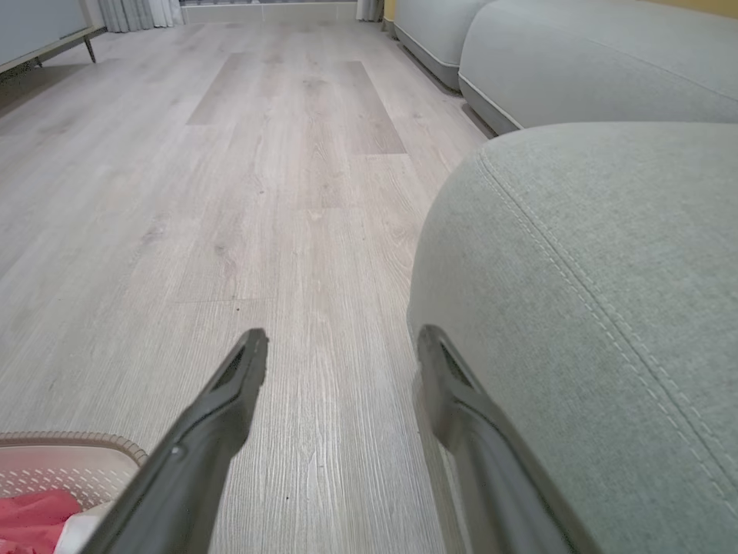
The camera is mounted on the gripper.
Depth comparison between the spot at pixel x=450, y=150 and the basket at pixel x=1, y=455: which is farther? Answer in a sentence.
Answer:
Comparing the basket at pixel x=1, y=455 and the spot at pixel x=450, y=150, the more distant object is the spot at pixel x=450, y=150.
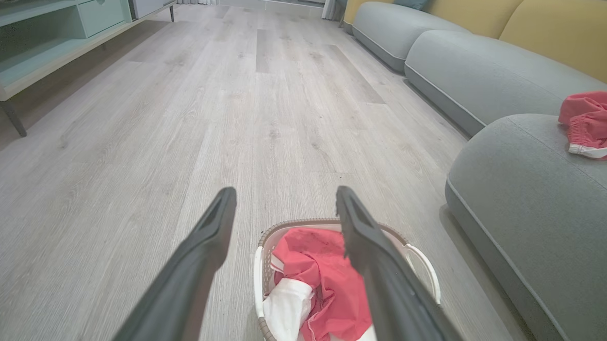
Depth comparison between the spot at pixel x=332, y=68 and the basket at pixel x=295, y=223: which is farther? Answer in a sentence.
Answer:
Comparing the basket at pixel x=295, y=223 and the spot at pixel x=332, y=68, the more distant object is the spot at pixel x=332, y=68.
